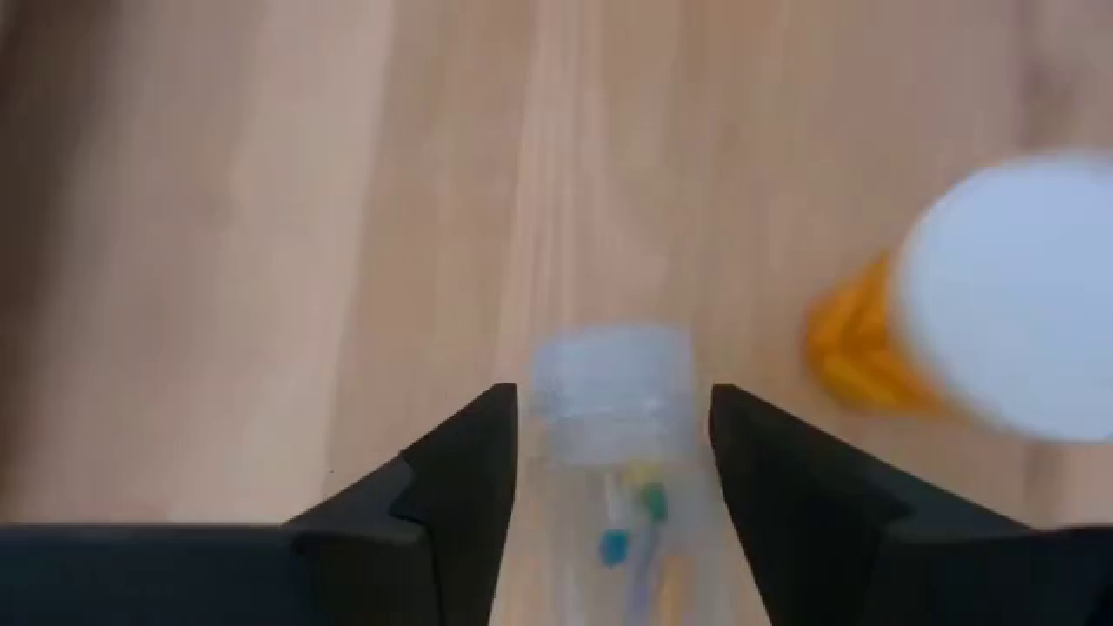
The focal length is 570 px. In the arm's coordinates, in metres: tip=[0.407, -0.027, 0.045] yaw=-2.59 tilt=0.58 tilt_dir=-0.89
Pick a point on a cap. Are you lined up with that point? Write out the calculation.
Cap: at (607, 369)
Going straight down, the gripper lands at: (612, 424)
Offset right in the picture ≈ -0.001 m
Offset up in the picture ≈ 0.015 m
Picture right, in the arm's axes = (cos(yaw), sin(yaw)) = (cos(-2.59), sin(-2.59)) = (-0.852, -0.524)
Picture up, in the arm's axes = (-sin(yaw), cos(yaw)) = (0.524, -0.852)
Move = offset right × picture right + offset up × picture up = -0.001 × (-0.852, -0.524) + 0.015 × (0.524, -0.852) = (0.009, -0.012) m
Target = tip + move = (0.407, -0.027) + (0.009, -0.012) = (0.416, -0.039) m
Distance to move = √(0.009² + (-0.012)²) = 0.015 m
Lined up (within 0.02 m)? 0.015 < 0.02, so yes
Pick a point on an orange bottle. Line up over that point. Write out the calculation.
Orange bottle: at (974, 313)
Going straight down, the gripper lands at: (612, 424)
Offset right in the picture ≈ 0.054 m
Offset up in the picture ≈ 0.014 m
Picture right, in the arm's axes = (cos(yaw), sin(yaw)) = (cos(-2.59), sin(-2.59)) = (-0.852, -0.524)
Picture up, in the arm's axes = (-sin(yaw), cos(yaw)) = (0.524, -0.852)
Move = offset right × picture right + offset up × picture up = 0.054 × (-0.852, -0.524) + 0.014 × (0.524, -0.852) = (-0.039, -0.040) m
Target = tip + move = (0.407, -0.027) + (-0.039, -0.040) = (0.368, -0.067) m
Distance to move = √((-0.039)² + (-0.040)²) = 0.056 m
Lined up before the move (within 0.02 m)? 0.056 ≥ 0.02, so no
